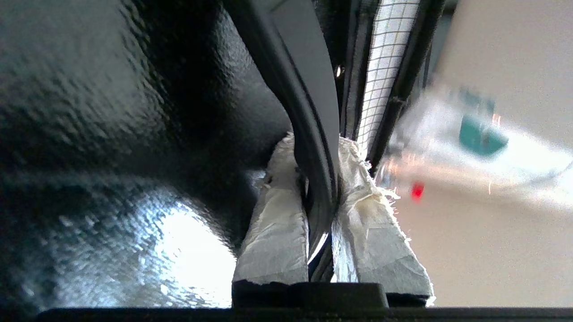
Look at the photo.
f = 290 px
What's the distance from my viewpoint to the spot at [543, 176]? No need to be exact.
414mm
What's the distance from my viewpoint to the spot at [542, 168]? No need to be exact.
409mm
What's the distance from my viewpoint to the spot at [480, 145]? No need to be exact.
421mm
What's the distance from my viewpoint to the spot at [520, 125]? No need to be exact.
415mm
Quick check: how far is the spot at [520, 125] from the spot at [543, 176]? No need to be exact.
83mm
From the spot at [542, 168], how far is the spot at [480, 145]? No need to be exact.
92mm
